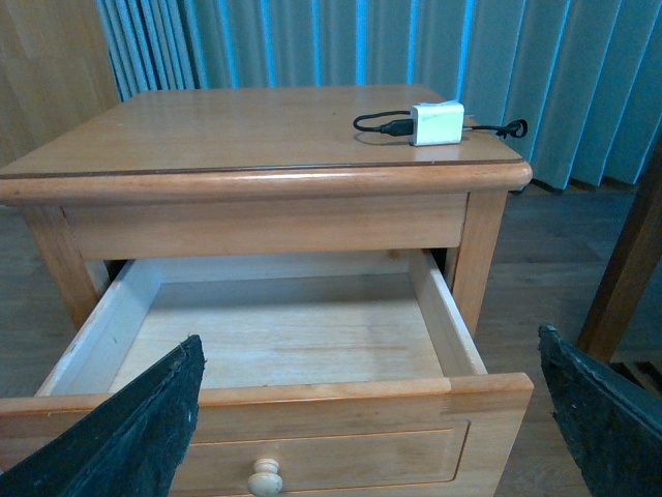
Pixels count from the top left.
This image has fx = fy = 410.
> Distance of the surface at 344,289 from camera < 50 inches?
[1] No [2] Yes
[2]
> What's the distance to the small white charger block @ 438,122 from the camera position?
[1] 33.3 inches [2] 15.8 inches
[2]
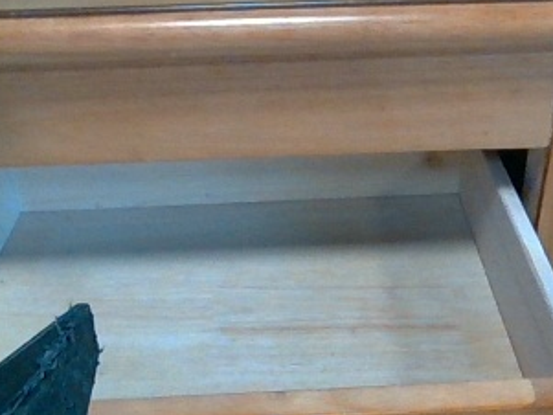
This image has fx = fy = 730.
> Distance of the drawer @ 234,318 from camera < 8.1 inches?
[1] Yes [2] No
[2]
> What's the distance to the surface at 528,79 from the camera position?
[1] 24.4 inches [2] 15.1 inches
[2]
